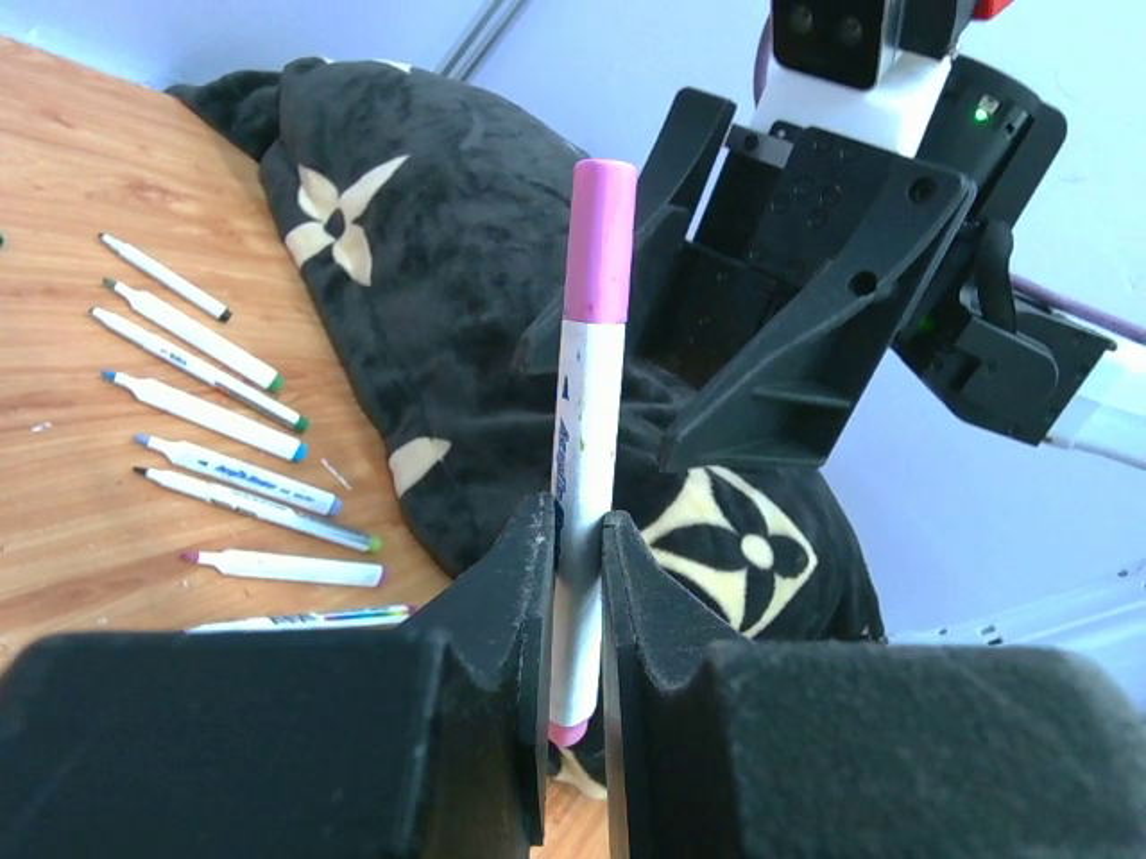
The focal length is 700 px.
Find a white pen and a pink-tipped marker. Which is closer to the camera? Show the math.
White pen: at (126, 251), depth ≈ 43.1 cm
Pink-tipped marker: at (598, 263), depth ≈ 12.8 cm
Compare the depths: 12.8 < 43.1
Closer: pink-tipped marker
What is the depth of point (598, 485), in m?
0.139
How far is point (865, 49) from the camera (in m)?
0.222
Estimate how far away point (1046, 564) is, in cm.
66.7
